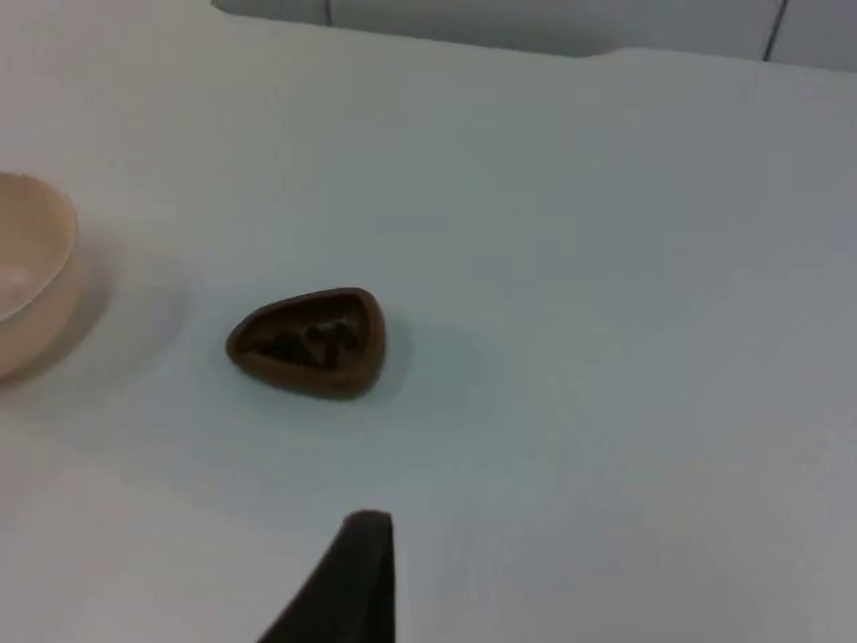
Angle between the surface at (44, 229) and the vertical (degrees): 18
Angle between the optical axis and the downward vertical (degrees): 42
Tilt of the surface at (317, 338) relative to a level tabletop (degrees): 3
